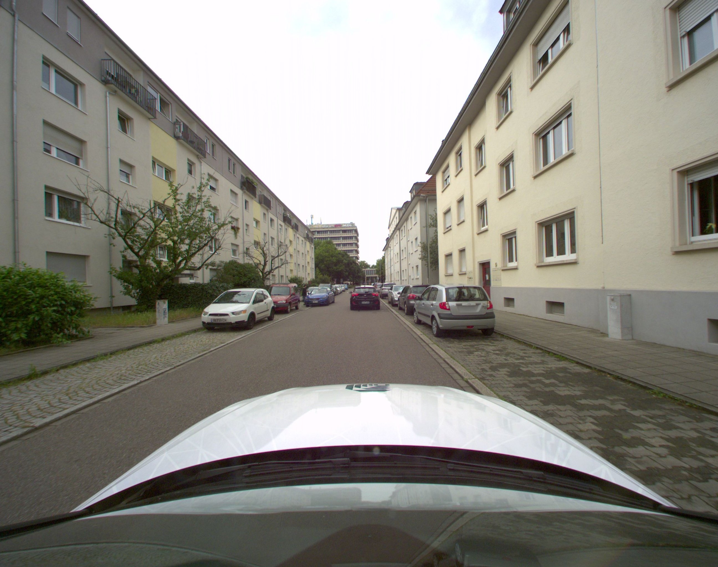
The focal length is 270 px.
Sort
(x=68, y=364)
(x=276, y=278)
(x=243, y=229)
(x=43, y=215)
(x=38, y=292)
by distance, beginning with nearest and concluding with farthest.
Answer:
(x=68, y=364), (x=38, y=292), (x=43, y=215), (x=243, y=229), (x=276, y=278)

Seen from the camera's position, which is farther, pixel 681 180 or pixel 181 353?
pixel 181 353

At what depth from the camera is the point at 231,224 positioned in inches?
522

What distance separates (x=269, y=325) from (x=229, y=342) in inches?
121

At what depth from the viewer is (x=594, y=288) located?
7.04m

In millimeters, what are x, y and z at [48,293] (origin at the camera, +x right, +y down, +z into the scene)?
(-8129, 297, 6913)

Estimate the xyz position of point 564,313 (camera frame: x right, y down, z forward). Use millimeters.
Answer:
(6033, 936, 8071)

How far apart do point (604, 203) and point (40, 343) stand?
15113mm

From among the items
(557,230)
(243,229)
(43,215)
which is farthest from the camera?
(243,229)

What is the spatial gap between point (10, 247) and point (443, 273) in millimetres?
21864

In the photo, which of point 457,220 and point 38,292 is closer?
point 38,292

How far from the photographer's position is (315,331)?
877 centimetres

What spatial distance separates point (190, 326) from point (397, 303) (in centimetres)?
1141

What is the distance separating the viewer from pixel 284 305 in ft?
49.7

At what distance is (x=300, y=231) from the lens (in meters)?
59.2

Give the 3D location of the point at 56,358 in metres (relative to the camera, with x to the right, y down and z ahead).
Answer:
(-6.83, 1.68, 5.97)

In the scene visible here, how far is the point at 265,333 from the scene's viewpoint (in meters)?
9.13

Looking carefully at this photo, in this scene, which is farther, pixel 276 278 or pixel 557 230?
pixel 276 278

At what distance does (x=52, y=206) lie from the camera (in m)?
11.8

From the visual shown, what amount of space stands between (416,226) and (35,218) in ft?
89.9

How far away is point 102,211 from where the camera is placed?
1137cm

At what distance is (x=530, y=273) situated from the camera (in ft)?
32.0

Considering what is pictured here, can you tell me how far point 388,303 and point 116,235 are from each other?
54.5ft
